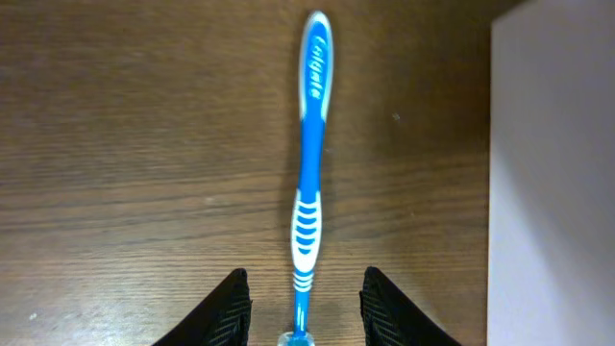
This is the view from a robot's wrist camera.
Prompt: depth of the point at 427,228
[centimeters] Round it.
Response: roughly 16 centimeters

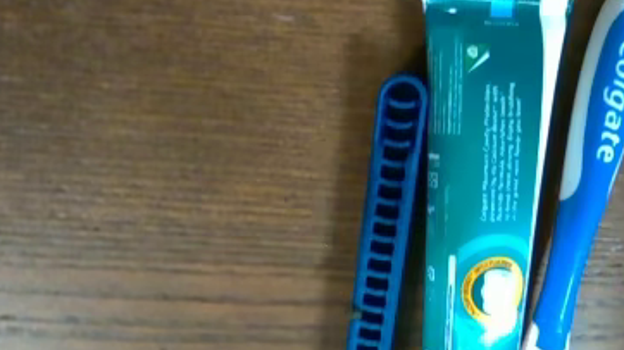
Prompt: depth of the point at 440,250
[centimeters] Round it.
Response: roughly 13 centimeters

